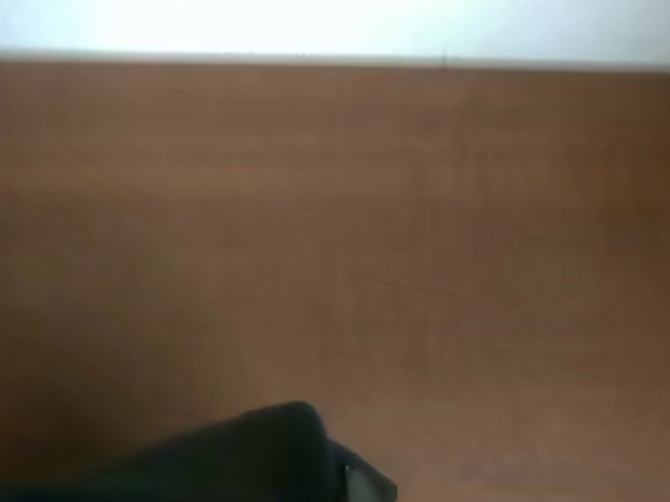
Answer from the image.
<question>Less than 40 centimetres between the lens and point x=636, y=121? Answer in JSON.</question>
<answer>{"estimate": false}</answer>
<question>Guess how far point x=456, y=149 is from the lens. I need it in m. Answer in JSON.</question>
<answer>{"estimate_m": 0.653}</answer>
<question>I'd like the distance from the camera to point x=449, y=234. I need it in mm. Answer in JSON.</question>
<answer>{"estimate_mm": 618}</answer>
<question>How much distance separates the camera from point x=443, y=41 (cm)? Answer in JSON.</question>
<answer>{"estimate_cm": 66.4}</answer>
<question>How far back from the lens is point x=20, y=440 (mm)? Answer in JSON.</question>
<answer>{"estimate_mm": 524}</answer>
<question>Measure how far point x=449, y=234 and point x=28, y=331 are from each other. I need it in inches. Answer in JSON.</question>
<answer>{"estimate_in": 14.3}</answer>
